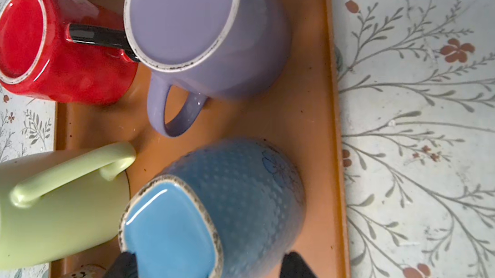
If this photo were turned upside down, would the handle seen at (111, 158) show up to the right or left of the blue mug seen at (214, 219)?
right

If the handle is pushed straight away from the purple mug seen at (205, 16), which way does the handle slide in the image, left or right?
left

Stretching a string straight from the camera to each, which of the blue mug seen at (214, 219) or the yellow-green mug seen at (38, 207) needs more string?
the yellow-green mug

Which way, left or right in the camera view, would the blue mug seen at (214, 219) need to slide to close the horizontal gap with the yellow-green mug seen at (38, 207)?
left

After trading the spots of the yellow-green mug seen at (38, 207) and the purple mug seen at (205, 16), which way would the yellow-green mug seen at (38, 207) have moved in the picture, left or right?
right

After applying np.flipud to the image, which would appear higher, the purple mug seen at (205, 16) or the handle?
the handle

